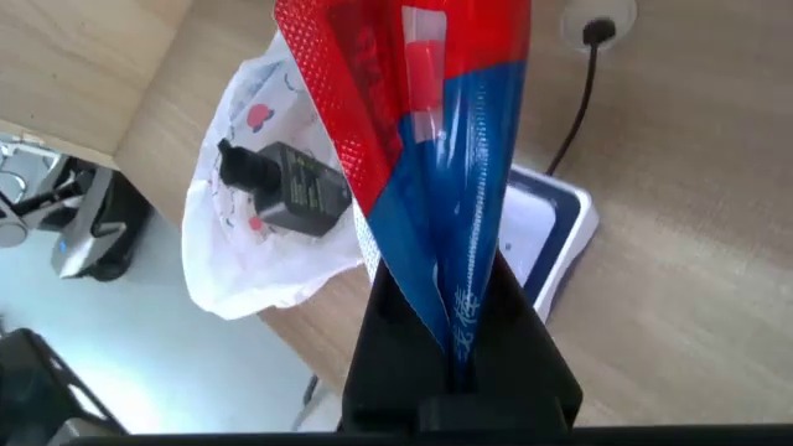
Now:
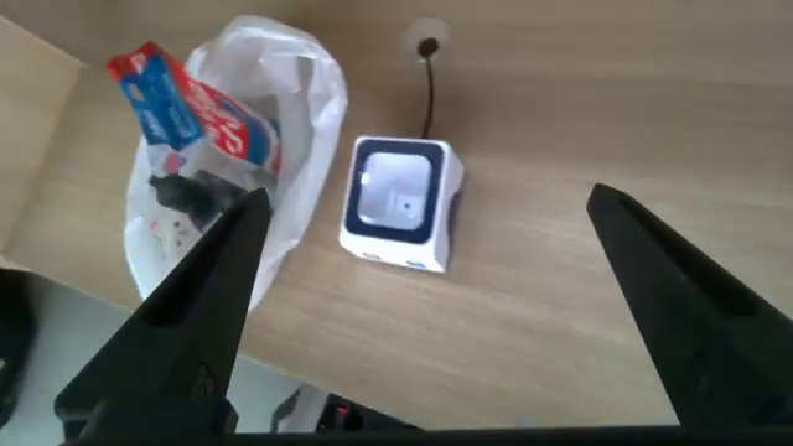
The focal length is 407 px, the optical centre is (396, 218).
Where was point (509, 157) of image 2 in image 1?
[670, 224]
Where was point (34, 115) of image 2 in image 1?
[154, 22]
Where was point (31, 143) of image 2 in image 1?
[149, 50]
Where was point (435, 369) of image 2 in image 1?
out of view
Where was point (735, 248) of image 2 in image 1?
out of view
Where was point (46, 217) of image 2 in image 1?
[148, 131]
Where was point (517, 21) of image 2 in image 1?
[756, 17]
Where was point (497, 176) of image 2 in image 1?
[642, 245]
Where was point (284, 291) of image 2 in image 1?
[340, 293]
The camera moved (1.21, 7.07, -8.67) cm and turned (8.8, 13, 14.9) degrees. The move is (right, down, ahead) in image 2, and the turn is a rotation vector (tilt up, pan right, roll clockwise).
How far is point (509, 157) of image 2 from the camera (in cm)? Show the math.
In image 1: (670, 224)
Lens distortion: small
With the camera's turn undone = (670, 224) rotated by (-8.8, -13, -14.9) degrees = (554, 230)
Parallax in y = 230 - 157 = 73 px
Pixels from centre = 230 - 218 = 12 px
Depth = (focal length × move down - pixels from centre × move ahead) / parallax = (407 × 7.07 - 12 × (-8.67)) / 73 = (2877.49 - (-104.04)) / 73 = 2981.53 / 73 = 40.8 cm
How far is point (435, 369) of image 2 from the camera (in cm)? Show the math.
In image 1: out of view, so can't triangulate
Depth by eye ≈ 37.3 cm
